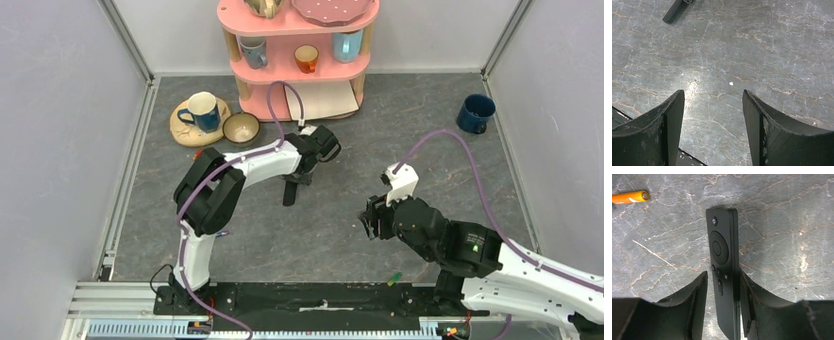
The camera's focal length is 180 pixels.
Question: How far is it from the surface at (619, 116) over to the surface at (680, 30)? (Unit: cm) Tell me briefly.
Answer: Estimated: 21.4 cm.

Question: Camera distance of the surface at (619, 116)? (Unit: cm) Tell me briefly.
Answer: 34.8 cm or so.

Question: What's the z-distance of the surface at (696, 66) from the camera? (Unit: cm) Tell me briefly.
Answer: Depth: 34.7 cm.

